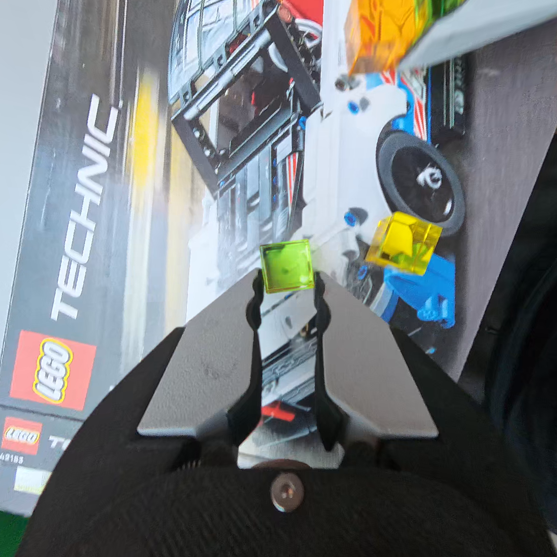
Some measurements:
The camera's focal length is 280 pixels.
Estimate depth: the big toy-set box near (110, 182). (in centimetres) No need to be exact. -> It's 16 centimetres away.
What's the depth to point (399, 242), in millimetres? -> Estimated at 139 millimetres.
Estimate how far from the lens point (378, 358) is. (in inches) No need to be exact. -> 3 inches, roughly.
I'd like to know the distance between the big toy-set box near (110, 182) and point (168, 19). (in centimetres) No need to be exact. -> Just about 9 centimetres.
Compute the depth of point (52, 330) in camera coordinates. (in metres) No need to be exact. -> About 0.16 metres.
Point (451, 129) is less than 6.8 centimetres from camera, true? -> nope
